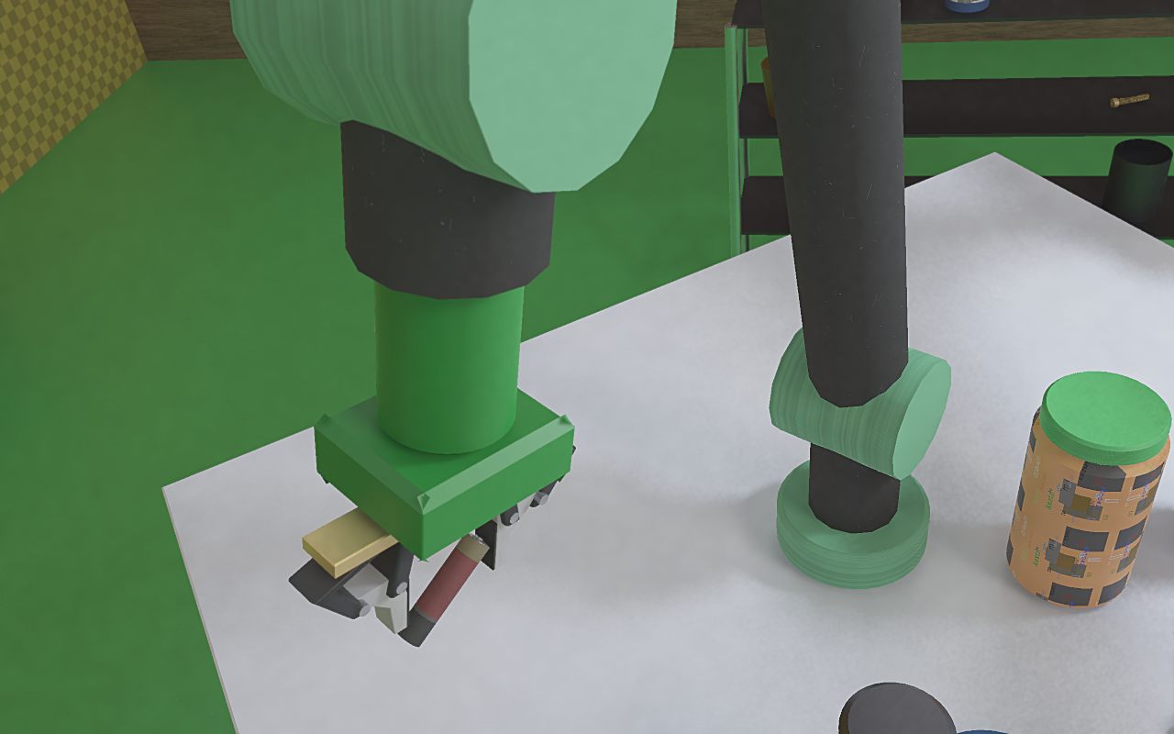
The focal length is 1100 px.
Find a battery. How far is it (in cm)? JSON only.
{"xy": [444, 588], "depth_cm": 39.7}
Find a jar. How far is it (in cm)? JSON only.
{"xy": [1088, 487], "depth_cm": 63.1}
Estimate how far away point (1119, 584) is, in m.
0.689
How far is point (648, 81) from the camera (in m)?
0.285
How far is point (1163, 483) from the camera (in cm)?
77.3
